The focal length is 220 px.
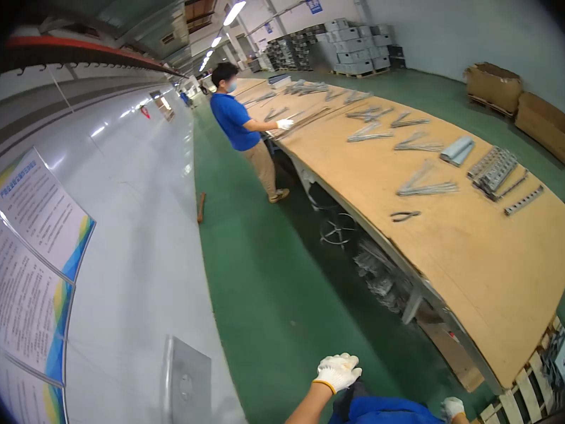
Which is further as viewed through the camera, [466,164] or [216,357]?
[216,357]

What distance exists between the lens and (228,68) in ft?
4.429

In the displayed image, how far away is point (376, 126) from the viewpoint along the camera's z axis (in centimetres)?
133.6

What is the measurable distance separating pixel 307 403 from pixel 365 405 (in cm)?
20.8

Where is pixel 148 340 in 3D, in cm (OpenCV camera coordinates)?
(-71.4, 66.1, 83.7)

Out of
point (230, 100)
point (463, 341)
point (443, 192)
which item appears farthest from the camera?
point (230, 100)

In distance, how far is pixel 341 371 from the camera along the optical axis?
15.69 inches

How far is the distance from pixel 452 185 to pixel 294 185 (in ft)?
5.665

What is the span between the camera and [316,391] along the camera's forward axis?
0.362m

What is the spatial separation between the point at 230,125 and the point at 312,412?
5.790 feet

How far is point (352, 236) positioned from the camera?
5.217 feet

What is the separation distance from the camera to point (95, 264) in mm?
808

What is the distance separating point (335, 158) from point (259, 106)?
5.353 ft

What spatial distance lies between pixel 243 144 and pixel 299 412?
5.786ft

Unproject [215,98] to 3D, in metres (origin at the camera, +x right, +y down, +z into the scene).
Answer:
(-0.538, -0.924, 1.536)

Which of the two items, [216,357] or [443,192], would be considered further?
[216,357]

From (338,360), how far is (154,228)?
155.7 cm

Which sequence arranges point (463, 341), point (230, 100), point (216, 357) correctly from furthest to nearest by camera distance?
point (230, 100) > point (216, 357) > point (463, 341)

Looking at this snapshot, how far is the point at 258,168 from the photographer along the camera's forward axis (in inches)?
78.45

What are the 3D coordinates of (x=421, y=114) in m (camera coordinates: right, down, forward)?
(0.975, -0.711, 1.207)

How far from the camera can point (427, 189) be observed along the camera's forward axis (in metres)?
0.882

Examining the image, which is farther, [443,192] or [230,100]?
[230,100]

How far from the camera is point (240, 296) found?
5.509 feet
